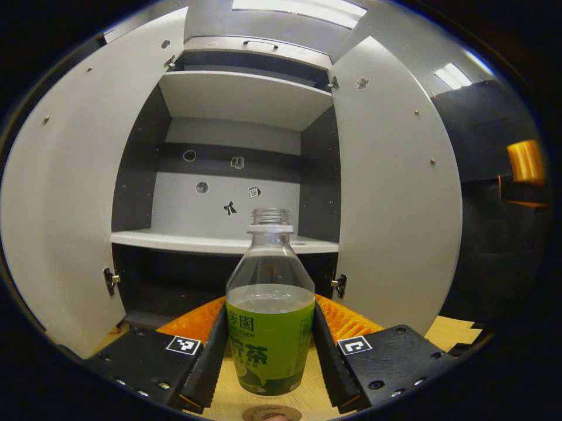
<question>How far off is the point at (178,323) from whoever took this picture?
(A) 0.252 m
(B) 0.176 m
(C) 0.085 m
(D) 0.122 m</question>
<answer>C</answer>
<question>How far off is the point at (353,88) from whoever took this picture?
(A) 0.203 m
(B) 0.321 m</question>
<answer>B</answer>
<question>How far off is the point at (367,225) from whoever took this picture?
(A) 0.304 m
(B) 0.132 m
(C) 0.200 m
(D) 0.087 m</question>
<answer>A</answer>
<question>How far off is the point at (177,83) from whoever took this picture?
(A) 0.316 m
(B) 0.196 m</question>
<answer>A</answer>
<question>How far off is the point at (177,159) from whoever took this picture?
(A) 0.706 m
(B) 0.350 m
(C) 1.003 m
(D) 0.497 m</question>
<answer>D</answer>
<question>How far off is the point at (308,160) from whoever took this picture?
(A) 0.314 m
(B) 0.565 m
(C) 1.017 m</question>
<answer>B</answer>
